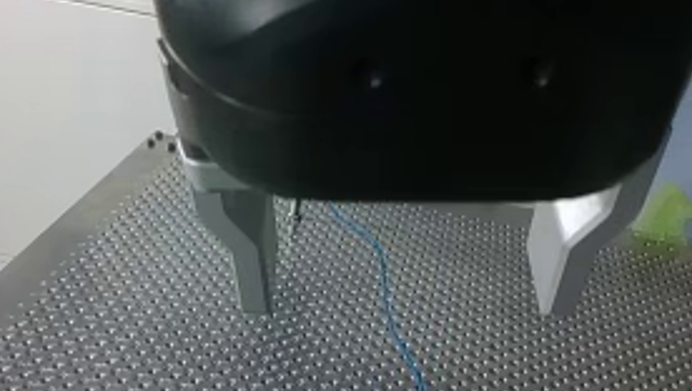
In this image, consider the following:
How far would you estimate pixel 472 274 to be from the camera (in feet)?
2.94

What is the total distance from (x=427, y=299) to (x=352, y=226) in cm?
16.6

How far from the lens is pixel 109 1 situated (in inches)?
61.47

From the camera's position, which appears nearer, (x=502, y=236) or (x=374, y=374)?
(x=374, y=374)

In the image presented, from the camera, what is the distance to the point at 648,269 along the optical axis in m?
0.96

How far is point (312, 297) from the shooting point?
814 mm

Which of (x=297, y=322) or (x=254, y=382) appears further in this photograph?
(x=297, y=322)

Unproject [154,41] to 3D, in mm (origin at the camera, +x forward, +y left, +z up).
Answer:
(1574, 386, 309)

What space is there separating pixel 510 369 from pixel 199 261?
355 mm

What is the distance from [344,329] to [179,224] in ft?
0.86

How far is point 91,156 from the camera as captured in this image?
1736mm

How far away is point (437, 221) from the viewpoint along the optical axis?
3.277 ft

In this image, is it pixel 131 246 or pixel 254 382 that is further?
pixel 131 246

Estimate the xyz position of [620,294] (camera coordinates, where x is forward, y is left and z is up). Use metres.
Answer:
(0.902, -0.327, -0.118)

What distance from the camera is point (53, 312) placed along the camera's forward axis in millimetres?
735

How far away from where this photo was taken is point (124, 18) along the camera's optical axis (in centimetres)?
156.3

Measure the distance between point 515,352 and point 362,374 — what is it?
0.17 meters

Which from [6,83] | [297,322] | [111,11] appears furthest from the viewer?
[6,83]

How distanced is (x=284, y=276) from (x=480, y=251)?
0.849 feet

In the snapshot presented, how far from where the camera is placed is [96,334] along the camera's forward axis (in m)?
0.72

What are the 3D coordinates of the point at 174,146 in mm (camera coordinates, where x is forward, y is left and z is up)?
(1091, 243, 69)

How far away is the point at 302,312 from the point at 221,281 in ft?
0.32

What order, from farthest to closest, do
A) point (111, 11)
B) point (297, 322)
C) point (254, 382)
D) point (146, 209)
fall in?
point (111, 11) → point (146, 209) → point (297, 322) → point (254, 382)
